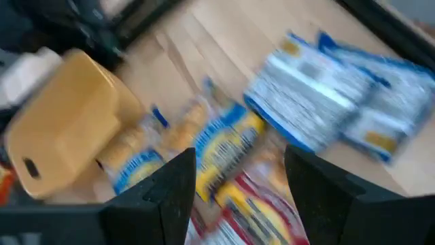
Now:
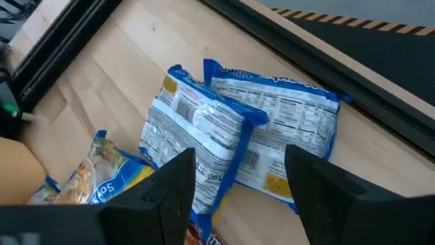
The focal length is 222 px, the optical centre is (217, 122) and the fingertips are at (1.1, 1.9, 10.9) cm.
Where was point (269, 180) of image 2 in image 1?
[368, 134]
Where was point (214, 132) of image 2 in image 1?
[344, 89]
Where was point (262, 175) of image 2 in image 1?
[364, 130]
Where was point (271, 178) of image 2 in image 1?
[370, 134]
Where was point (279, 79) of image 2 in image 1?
[389, 59]
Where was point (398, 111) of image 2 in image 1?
out of view
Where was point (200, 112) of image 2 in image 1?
[328, 73]
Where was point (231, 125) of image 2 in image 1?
[362, 85]
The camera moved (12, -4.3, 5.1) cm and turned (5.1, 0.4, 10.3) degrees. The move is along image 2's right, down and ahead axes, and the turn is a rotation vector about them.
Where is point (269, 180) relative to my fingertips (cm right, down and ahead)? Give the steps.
In image 1: (368, 134)
Lens distortion: small
Corrected for the turn = (368, 134) rotated by (-5.1, -0.4, -10.3) degrees = (368, 127)
Disparity in x = 368 - 269 = 99 px
Pixels from centre = 368 - 217 = 151 px
Depth = (focal length · move right - pixels from centre · move ahead) / disparity = (222 · 12 - 151 · 5.1) / 99 = (2664 - 770.1) / 99 = 1893.9 / 99 = 19.1 cm
Right of the camera = (x - centre x) · depth / focal length = (269 - 217) · 19.1 / 222 = 4.5 cm
Down from the camera = (y - centre y) · depth / focal length = (180 - 122) · 19.1 / 222 = 5.0 cm
Offset = (right, down, depth) - fingertips = (4.5, 5.0, 19.1) - (1.1, 1.9, 10.9) = (3.4, 3.1, 8.2) cm
Would the fingertips close on that exact spot? no
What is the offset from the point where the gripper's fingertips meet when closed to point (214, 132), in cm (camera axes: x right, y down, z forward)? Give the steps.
In image 1: (344, 89)
Lens distortion: small
Corrected for the turn = (344, 89) rotated by (-5.1, -0.4, -10.3) degrees = (334, 87)
Disparity in x = 334 - 214 = 120 px
Pixels from centre = 334 - 217 = 117 px
Depth = (focal length · move right - pixels from centre · move ahead) / disparity = (222 · 12 - 117 · 5.1) / 120 = (2664 - 596.7) / 120 = 2067.3 / 120 = 17.2 cm
Right of the camera = (x - centre x) · depth / focal length = (214 - 217) · 17.2 / 222 = -0.2 cm
Down from the camera = (y - centre y) · depth / focal length = (132 - 122) · 17.2 / 222 = 0.8 cm
Offset = (right, down, depth) - fingertips = (-0.2, 0.8, 17.2) - (1.1, 1.9, 10.9) = (-1.3, -1.1, 6.3) cm
Would the fingertips close on that exact spot? no
